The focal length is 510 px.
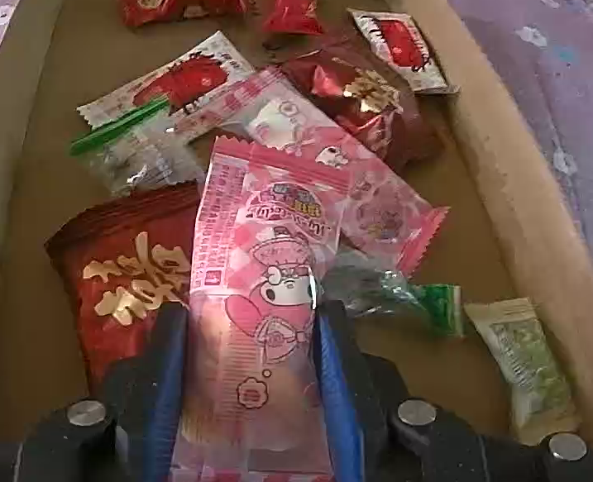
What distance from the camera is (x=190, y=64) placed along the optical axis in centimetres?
18.6

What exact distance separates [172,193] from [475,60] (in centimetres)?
15.9

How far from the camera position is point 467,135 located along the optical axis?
0.23m

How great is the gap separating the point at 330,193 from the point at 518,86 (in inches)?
7.80

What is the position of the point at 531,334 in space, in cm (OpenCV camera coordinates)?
(8.4, 3.5, 16.7)

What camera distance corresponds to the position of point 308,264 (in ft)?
0.42

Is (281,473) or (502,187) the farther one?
(502,187)

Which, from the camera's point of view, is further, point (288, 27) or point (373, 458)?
point (288, 27)

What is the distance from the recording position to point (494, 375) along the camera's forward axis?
16.8 cm

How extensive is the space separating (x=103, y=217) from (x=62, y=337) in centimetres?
3.7

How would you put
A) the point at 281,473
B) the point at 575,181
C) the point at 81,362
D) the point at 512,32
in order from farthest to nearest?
the point at 512,32 > the point at 575,181 > the point at 81,362 > the point at 281,473

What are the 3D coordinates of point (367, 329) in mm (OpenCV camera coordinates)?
(23, 29, 162)

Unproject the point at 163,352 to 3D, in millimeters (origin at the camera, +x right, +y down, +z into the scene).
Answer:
(-26, 23, 99)

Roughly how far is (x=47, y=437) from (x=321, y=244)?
0.08 m

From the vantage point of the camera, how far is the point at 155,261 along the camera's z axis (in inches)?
5.49

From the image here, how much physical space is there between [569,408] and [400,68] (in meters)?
0.17

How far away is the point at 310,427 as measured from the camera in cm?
11.0

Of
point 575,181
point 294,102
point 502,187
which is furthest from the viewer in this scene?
point 575,181

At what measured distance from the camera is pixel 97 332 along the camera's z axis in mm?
122

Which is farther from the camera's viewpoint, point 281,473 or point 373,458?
point 281,473

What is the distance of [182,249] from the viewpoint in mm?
145

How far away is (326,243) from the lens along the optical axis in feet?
0.44

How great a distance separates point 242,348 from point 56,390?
0.06 meters
